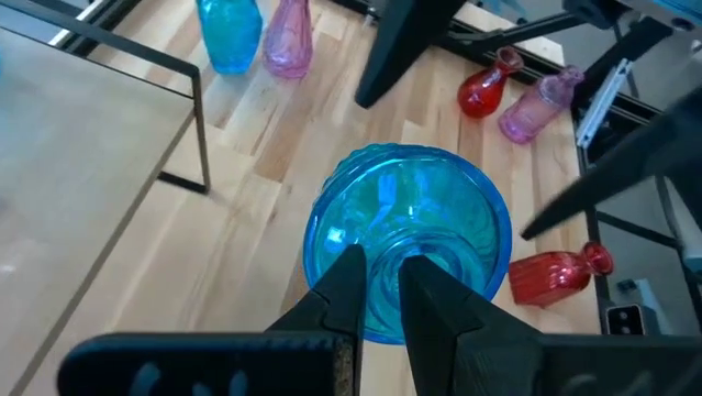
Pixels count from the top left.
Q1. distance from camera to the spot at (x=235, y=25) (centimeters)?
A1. 41.5 centimeters

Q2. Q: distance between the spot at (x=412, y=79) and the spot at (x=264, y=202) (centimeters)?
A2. 33.1 centimeters

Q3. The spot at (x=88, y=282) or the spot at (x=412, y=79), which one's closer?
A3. The spot at (x=88, y=282)

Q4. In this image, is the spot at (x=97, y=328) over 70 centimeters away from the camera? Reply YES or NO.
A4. NO

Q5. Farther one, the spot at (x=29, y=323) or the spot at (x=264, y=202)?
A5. The spot at (x=264, y=202)

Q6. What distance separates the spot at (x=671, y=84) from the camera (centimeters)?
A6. 269.5 centimeters

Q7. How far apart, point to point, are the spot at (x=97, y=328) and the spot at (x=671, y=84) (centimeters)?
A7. 372.1 centimeters

